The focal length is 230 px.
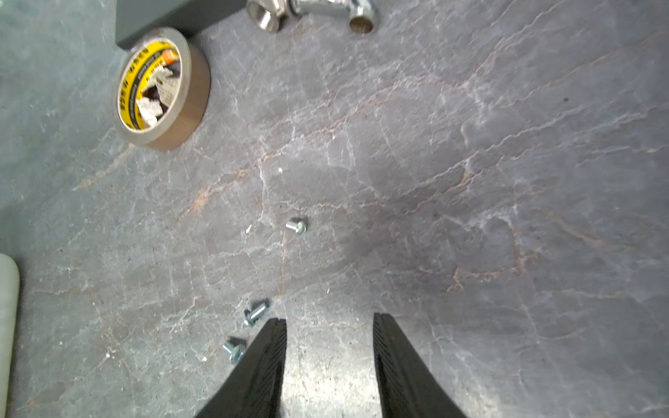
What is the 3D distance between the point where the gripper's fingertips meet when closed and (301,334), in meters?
0.068

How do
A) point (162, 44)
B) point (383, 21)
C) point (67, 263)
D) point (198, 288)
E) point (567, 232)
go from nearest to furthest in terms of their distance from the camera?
1. point (567, 232)
2. point (383, 21)
3. point (198, 288)
4. point (162, 44)
5. point (67, 263)

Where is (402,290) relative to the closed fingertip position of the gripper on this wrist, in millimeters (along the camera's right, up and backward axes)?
(42, 2, -42)

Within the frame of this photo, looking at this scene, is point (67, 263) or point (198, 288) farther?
point (67, 263)

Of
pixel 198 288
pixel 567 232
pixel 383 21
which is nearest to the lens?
pixel 567 232

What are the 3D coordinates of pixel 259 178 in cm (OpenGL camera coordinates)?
(-5.4, 1.7, -18.1)

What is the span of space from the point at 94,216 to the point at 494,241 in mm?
350

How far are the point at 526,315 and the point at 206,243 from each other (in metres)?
0.212

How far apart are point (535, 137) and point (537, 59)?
4.3cm

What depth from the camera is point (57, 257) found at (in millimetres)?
253

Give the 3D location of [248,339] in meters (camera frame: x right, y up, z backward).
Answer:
(-0.057, -0.091, -0.165)

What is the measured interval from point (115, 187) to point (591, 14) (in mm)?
383

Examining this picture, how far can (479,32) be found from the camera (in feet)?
0.468

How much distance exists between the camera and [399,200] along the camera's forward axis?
145 mm

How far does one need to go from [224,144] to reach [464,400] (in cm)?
22.5

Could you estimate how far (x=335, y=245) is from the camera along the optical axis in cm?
15.4

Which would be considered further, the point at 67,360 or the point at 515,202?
the point at 67,360

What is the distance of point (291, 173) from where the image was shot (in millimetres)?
172

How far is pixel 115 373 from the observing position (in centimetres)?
20.2

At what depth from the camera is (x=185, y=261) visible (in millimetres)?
193

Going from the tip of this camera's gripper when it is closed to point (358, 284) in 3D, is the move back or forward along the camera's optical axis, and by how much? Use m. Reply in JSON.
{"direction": "forward", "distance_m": 0.051}

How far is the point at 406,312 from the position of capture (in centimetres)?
13.5

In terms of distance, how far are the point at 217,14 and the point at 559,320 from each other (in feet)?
1.040

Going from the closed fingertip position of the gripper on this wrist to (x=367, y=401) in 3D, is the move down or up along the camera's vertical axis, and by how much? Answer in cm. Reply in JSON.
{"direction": "down", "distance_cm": 5.7}

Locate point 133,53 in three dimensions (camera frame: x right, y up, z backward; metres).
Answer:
(-0.186, 0.131, -0.222)

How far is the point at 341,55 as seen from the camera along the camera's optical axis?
0.562 ft

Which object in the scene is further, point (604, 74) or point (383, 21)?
point (383, 21)
